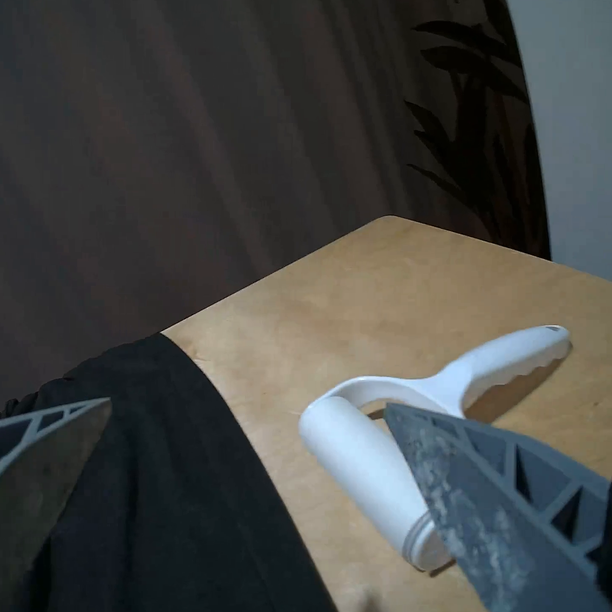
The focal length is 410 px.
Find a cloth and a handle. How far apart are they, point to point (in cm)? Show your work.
Cloth: at (172, 592), depth: about 22.0 cm
Handle: at (519, 352), depth: about 24.0 cm
Gap in the image plane: about 25.1 cm
Depth gap = 24.0 - 22.0 = 2.0 cm
Straight-line distance = sqrt(gap in the image plane^2 + depth gap^2) = sqrt(25.1^2 + 2.0^2) = 25.2 cm
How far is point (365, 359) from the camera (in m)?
0.347
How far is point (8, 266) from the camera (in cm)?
108.7
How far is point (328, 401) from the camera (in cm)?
26.4
